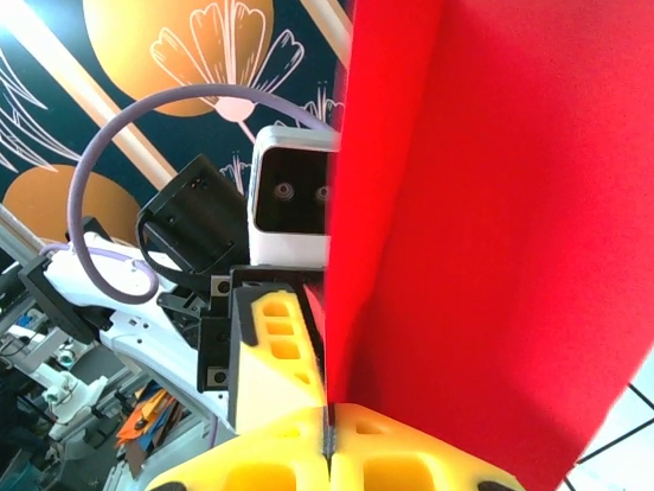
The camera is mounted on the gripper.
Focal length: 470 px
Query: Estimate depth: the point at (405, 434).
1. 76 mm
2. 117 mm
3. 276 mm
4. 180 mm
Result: 1. 76 mm
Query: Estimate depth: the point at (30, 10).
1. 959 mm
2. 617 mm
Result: 2. 617 mm
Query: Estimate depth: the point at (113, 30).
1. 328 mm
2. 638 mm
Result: 2. 638 mm
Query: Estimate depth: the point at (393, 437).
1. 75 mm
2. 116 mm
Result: 1. 75 mm
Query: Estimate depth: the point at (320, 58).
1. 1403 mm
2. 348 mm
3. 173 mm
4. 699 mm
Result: 4. 699 mm
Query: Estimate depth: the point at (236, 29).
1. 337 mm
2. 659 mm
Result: 2. 659 mm
